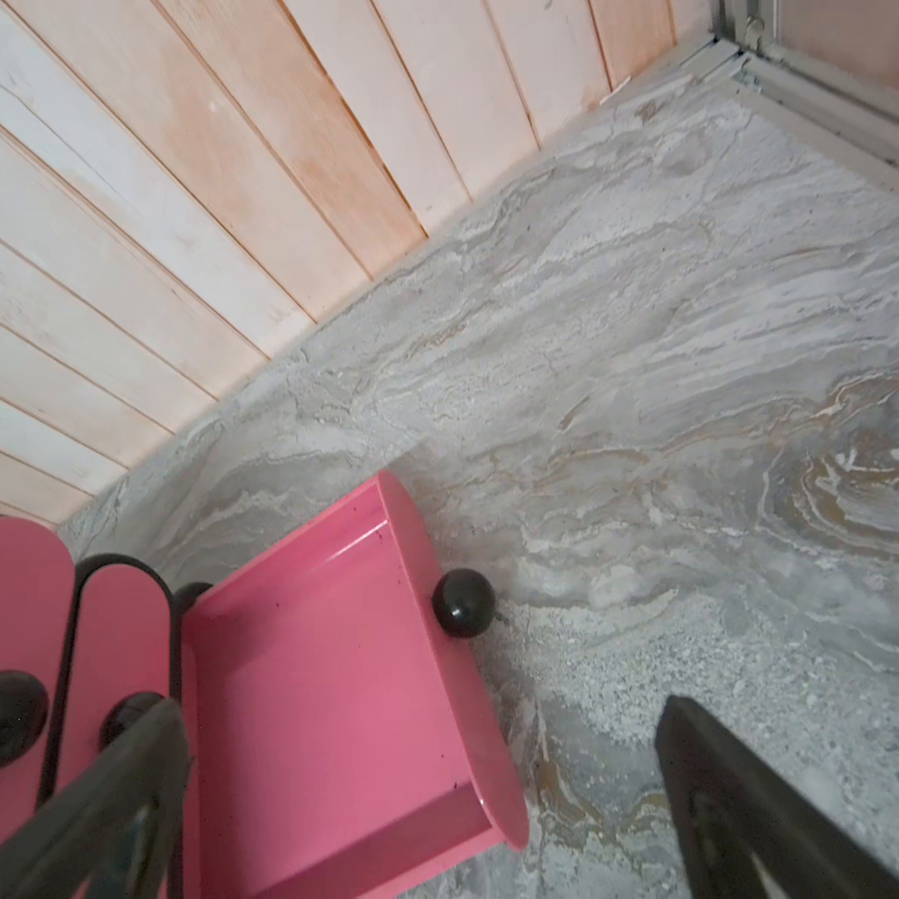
the smaller knob at pixel (465, 601) horizontal side vs hand: right
the smaller knob at pixel (465, 601) offset from the jaw tips along pointing direction: 12.2 cm
